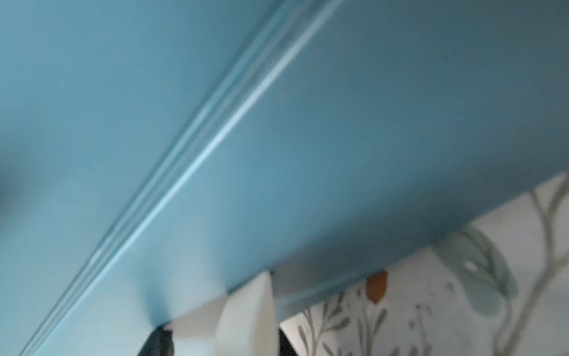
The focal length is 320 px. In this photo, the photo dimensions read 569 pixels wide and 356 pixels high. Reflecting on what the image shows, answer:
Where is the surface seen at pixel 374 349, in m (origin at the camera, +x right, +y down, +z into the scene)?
(0.024, 0.044, 0.099)

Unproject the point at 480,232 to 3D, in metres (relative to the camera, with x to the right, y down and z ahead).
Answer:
(0.046, 0.012, 0.089)

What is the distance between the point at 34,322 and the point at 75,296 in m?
0.02

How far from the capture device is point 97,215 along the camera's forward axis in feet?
0.17

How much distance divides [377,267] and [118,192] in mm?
75

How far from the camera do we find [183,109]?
0.139 ft

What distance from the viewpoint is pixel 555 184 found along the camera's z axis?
8.2 cm

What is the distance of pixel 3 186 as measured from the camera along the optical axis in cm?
4.0

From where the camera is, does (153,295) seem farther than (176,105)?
Yes

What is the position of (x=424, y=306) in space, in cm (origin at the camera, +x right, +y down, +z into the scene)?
(3.4, 3.0, 9.3)

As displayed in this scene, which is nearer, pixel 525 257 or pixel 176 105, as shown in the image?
pixel 176 105

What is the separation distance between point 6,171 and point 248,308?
57mm

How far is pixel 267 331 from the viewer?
3.03 inches

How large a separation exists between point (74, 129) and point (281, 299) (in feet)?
0.25

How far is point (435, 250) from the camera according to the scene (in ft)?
0.31

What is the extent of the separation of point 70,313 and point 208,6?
74 millimetres

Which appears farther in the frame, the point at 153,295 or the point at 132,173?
the point at 153,295

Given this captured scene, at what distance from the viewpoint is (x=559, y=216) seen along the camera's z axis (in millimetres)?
81

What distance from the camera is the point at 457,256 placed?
3.58 inches

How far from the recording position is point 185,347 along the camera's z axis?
109 millimetres
